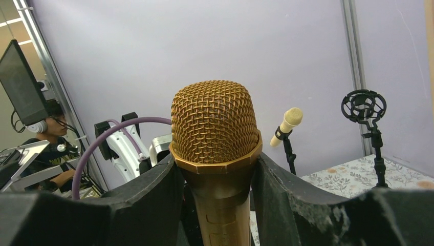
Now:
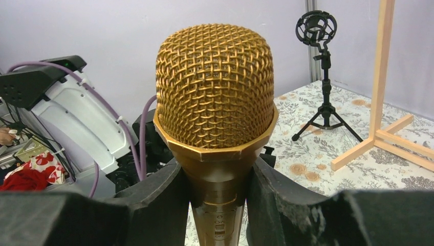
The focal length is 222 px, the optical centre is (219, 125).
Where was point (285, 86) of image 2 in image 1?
[335, 158]
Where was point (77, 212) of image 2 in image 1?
on the gripper
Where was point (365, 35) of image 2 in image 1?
[424, 111]
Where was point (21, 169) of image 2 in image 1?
hidden
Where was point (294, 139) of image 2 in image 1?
hidden
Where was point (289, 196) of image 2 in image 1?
on the gripper
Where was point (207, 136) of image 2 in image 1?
moved
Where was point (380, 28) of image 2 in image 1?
out of view
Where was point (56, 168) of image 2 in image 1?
hidden
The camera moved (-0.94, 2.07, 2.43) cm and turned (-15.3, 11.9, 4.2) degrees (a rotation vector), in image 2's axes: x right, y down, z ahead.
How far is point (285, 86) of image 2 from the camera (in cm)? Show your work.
Same point in image 1: (335, 158)
Lens distortion: small
With the camera's turn undone = (335, 158) rotated by (15.3, -11.9, -4.2) degrees = (281, 92)
Disparity in y = 92 - 86 = 6 px, too small to triangulate
Depth by eye ≈ 93.6 cm
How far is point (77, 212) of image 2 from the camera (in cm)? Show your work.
Same point in image 1: it moves with the camera, so can't triangulate
Depth by eye ≈ 3.6 cm
